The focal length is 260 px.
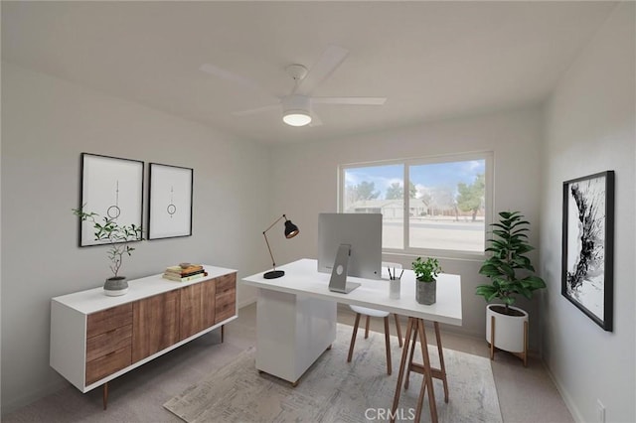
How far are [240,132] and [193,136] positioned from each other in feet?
2.18

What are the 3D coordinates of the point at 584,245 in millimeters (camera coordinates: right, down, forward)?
(1770, 227, 1728)

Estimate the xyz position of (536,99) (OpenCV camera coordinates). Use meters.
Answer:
(2.12, -1.09, 2.53)

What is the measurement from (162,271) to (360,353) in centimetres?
231

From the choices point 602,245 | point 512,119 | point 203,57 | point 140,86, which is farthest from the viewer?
point 512,119

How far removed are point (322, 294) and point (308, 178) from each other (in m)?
2.57

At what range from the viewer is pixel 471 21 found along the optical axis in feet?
4.83

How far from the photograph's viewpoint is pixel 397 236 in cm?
356

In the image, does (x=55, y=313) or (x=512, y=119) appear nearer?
(x=55, y=313)

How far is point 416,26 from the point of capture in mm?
1517

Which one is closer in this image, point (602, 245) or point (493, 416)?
point (602, 245)

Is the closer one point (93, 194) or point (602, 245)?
point (602, 245)

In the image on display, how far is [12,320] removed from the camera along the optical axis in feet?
6.31

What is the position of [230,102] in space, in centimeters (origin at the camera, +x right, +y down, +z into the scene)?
(-89, -110, 263)

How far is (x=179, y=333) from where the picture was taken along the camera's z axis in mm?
2408

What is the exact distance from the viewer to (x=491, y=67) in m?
1.95

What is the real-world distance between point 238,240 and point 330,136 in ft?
6.77

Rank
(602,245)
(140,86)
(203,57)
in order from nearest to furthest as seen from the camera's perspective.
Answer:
(602,245), (203,57), (140,86)

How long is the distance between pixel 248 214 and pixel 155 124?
1.74 metres

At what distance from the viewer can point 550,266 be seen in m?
2.39

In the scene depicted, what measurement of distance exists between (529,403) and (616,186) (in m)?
1.69

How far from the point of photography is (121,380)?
2213 mm

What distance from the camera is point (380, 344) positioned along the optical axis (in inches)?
112
